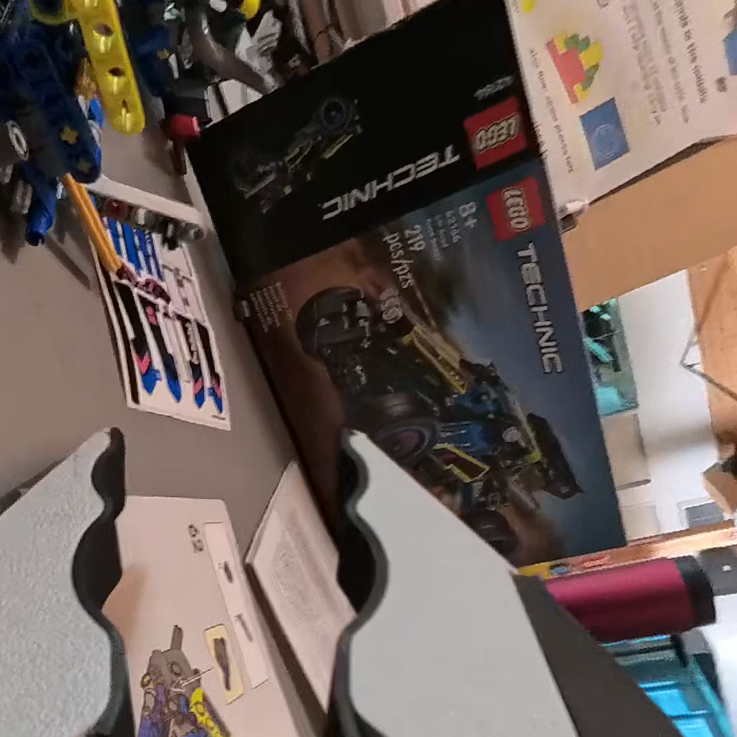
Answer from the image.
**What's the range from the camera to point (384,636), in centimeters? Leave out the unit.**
7.8

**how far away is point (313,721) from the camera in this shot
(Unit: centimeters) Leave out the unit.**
24.0

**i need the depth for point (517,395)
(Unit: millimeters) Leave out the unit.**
324

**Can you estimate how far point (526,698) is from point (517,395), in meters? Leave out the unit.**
0.257

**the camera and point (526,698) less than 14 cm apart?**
Yes.

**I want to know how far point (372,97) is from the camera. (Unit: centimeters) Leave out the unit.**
29.6

